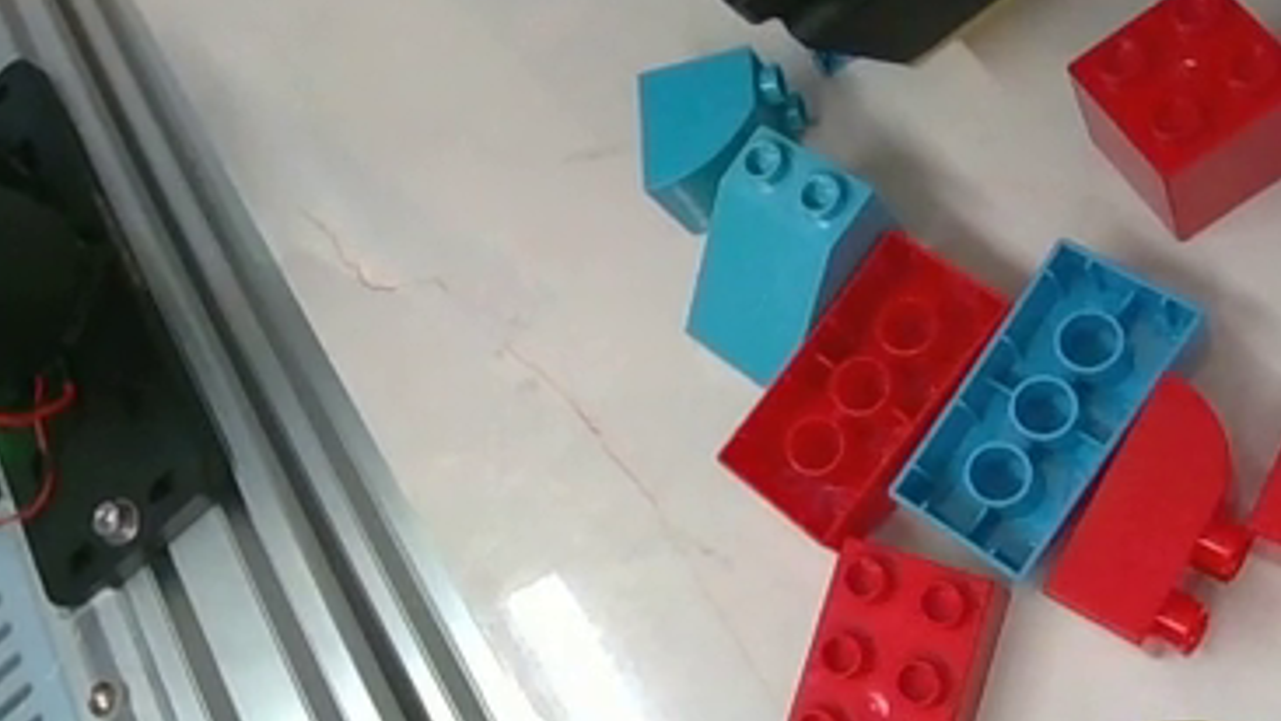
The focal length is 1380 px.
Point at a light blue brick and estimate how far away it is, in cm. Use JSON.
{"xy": [1006, 470], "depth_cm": 27.8}
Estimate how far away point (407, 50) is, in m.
0.417
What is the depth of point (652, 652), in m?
0.322
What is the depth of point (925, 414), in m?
0.283
